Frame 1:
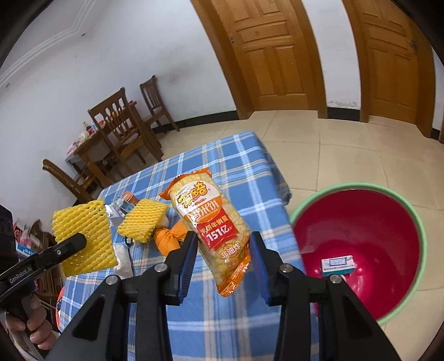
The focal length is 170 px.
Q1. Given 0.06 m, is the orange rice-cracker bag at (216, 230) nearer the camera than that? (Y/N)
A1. N

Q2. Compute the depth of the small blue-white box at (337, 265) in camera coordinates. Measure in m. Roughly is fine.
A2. Roughly 0.33 m from the viewpoint.

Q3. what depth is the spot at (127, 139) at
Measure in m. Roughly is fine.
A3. Roughly 1.34 m from the viewpoint.

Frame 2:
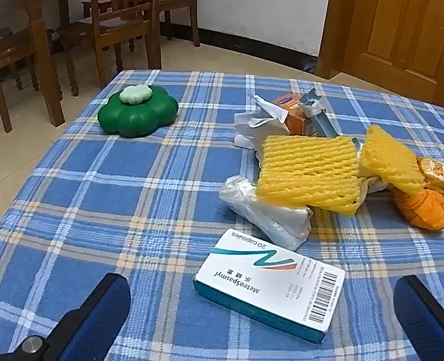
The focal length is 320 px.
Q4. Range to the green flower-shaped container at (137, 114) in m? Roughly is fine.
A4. Looks like 0.33 m.

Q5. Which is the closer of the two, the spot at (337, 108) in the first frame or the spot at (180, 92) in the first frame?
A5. The spot at (337, 108) in the first frame, I think.

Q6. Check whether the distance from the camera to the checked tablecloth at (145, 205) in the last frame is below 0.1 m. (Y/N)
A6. N

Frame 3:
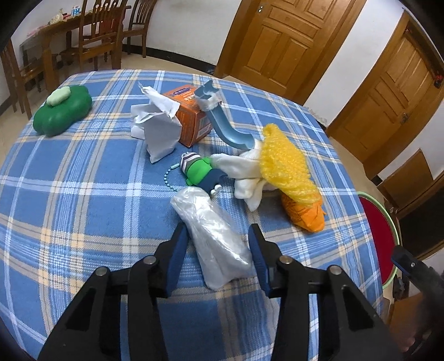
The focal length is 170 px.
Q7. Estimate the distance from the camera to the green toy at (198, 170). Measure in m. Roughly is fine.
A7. 0.14 m, roughly.

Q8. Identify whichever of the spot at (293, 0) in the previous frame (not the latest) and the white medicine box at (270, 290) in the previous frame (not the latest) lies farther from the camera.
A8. The spot at (293, 0) in the previous frame (not the latest), I'd say.

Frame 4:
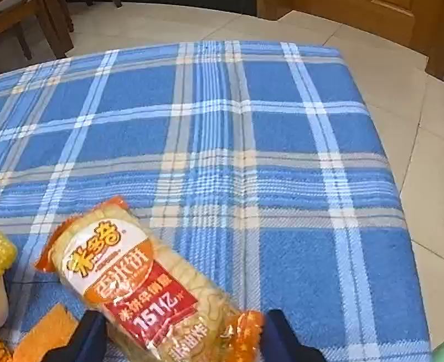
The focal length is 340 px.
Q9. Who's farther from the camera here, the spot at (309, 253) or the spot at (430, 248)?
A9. The spot at (430, 248) lies farther out.

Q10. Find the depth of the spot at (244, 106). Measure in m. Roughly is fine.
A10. Estimated at 0.21 m.

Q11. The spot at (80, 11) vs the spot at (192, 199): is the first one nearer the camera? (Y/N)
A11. N

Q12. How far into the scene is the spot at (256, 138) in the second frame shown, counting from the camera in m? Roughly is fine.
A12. Roughly 0.29 m from the viewpoint.

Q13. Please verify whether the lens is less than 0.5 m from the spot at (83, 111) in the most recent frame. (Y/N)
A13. Y

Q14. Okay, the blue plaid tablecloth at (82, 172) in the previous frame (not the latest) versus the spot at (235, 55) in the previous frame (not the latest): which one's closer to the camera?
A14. The blue plaid tablecloth at (82, 172) in the previous frame (not the latest).

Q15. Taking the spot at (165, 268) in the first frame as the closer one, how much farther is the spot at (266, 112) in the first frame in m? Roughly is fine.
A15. About 1.69 m.

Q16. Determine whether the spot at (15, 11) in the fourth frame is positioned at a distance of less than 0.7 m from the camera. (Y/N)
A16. N

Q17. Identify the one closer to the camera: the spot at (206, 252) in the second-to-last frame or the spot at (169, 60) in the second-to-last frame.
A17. Going with the spot at (206, 252) in the second-to-last frame.

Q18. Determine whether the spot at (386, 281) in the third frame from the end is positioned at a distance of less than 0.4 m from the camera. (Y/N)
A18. Y

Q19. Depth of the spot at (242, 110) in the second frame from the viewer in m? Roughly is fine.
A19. The spot at (242, 110) in the second frame sits about 0.39 m away.

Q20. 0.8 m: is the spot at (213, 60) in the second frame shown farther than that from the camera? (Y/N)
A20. Y

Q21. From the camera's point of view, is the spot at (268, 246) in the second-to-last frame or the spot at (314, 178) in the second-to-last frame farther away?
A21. I think the spot at (314, 178) in the second-to-last frame.

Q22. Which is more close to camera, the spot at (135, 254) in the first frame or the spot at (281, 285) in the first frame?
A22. The spot at (281, 285) in the first frame is in front.

